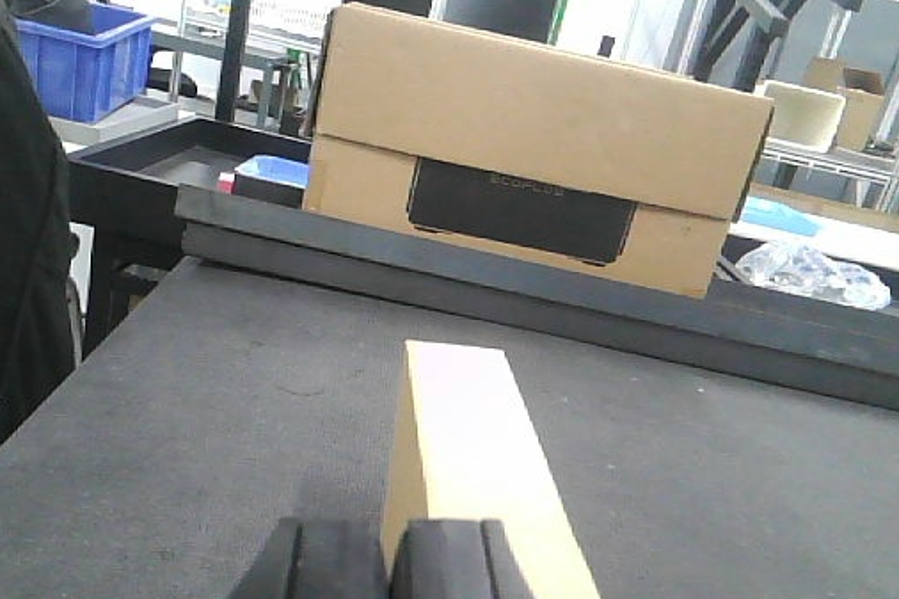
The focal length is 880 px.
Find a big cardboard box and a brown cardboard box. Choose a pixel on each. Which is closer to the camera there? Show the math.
Big cardboard box: at (462, 135), depth ≈ 94.2 cm
Brown cardboard box: at (468, 455), depth ≈ 36.2 cm
Depths: 36.2 < 94.2
Answer: brown cardboard box
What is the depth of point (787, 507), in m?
0.693
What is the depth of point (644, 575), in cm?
55.7
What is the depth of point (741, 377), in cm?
95.7
